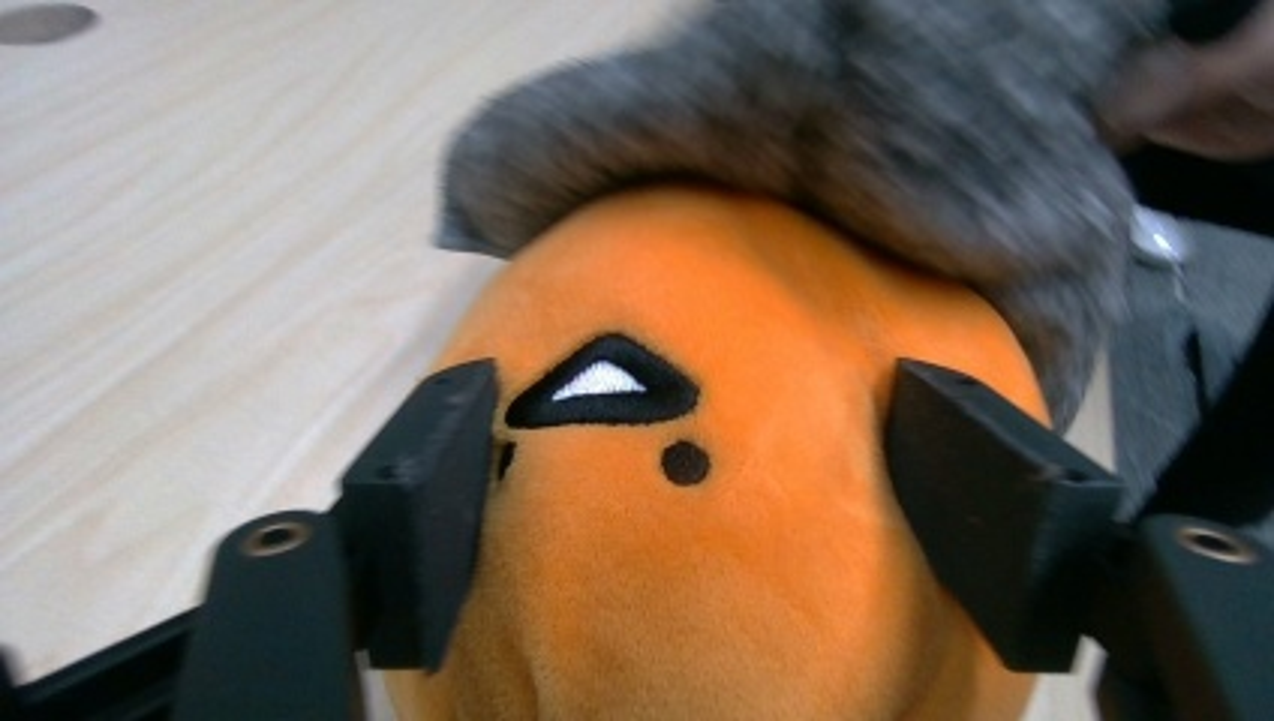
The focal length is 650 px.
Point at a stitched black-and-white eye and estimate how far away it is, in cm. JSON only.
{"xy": [611, 386], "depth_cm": 8.7}
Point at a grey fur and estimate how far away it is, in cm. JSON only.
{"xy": [890, 112], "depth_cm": 9.9}
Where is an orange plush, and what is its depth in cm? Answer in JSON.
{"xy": [704, 587], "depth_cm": 7.6}
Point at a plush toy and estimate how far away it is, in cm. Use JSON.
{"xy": [803, 196], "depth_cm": 10.2}
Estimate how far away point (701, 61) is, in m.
0.106
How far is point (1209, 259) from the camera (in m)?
1.468
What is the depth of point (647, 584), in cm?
7.8
